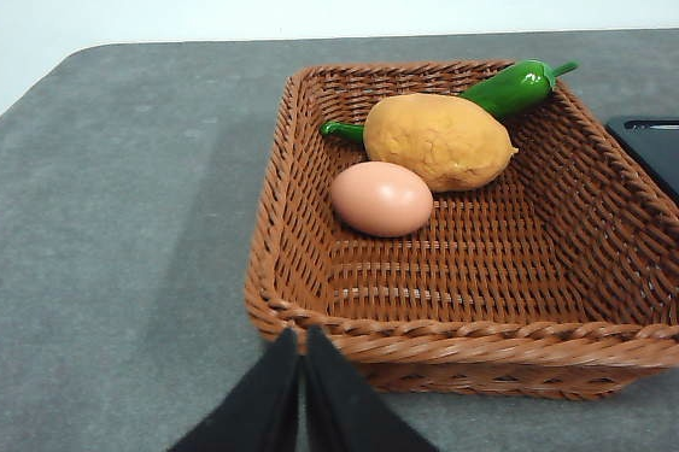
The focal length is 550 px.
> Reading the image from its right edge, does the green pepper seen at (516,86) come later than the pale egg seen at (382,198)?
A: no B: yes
A
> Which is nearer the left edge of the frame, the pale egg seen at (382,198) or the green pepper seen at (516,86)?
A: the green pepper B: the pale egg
B
